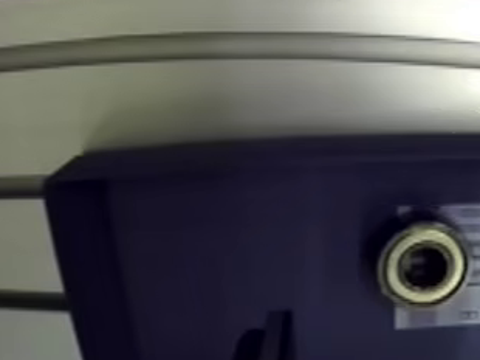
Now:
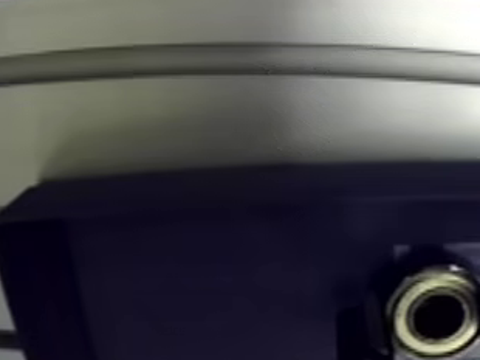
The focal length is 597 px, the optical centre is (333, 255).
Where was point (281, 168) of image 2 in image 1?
[298, 139]
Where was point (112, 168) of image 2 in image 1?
[149, 140]
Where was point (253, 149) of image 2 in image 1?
[273, 123]
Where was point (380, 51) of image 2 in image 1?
[382, 40]
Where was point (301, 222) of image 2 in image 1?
[315, 187]
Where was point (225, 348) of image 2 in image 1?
[246, 302]
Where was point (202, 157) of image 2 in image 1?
[229, 130]
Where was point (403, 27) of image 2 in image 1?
[402, 18]
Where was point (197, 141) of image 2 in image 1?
[225, 117]
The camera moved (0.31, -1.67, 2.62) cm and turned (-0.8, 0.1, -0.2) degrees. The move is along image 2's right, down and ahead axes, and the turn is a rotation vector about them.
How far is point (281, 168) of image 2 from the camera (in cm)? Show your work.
Same point in image 1: (298, 139)
Lens distortion: small
Without the rotation = (298, 139) rotated by (0.8, -0.1, 0.2) degrees = (297, 130)
Disparity in y = 130 - 168 = -38 px
Pixels from centre = 130 - 255 = -125 px
Depth = (focal length · move down - pixels from centre · move ahead) / disparity = (597 · (-1.67) - (-125) · 2.62) / (-38) = (-996.99 - (-327.5)) / (-38) = -669.49 / (-38) = 17.6 cm
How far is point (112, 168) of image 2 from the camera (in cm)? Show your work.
Same point in image 1: (149, 140)
Lens distortion: too large to triangulate
Depth by eye ≈ 17.3 cm
